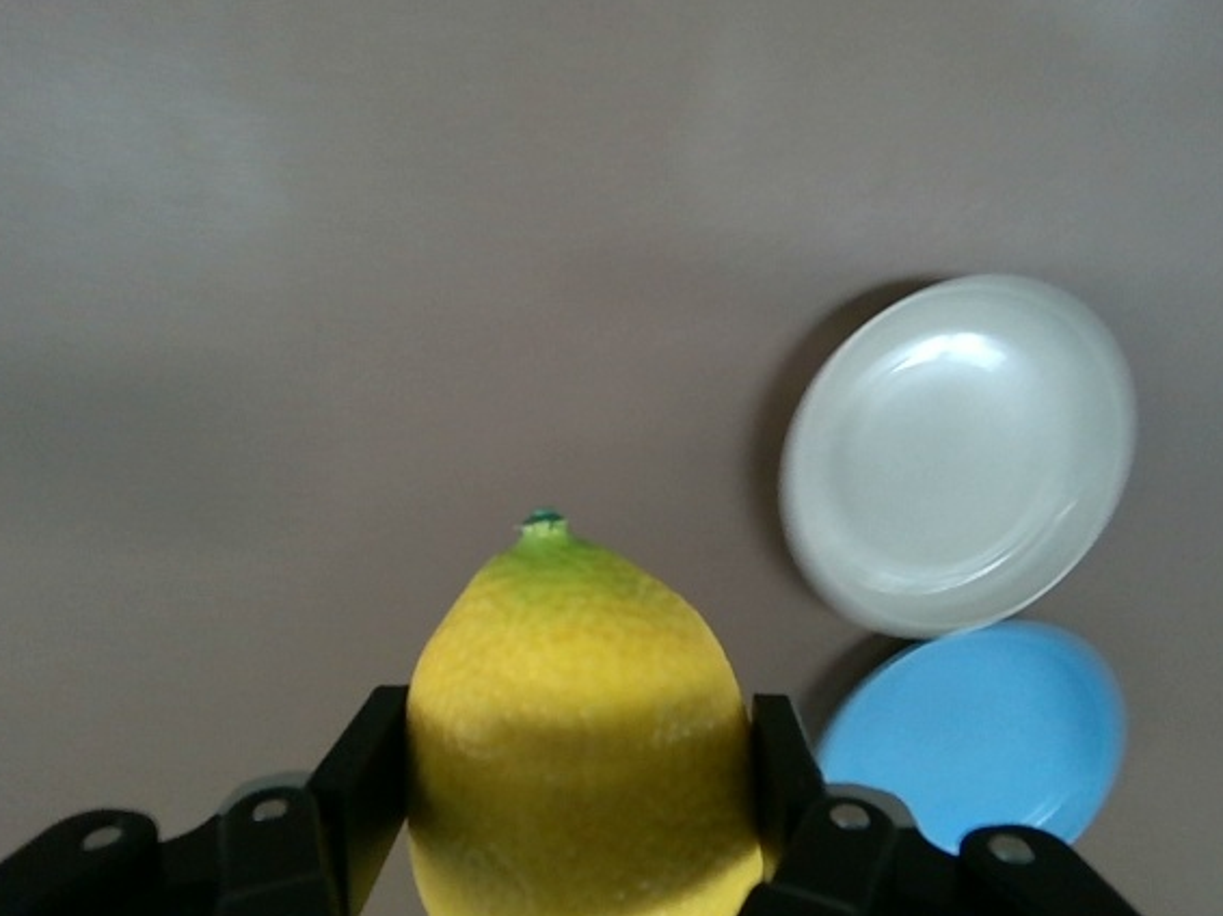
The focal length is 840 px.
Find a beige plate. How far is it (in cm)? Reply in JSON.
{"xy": [958, 452], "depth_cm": 46.3}
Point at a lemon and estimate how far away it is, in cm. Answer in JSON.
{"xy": [580, 739], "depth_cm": 12.1}
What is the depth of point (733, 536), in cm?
46.0
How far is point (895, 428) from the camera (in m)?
0.453
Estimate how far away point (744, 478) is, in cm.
45.3
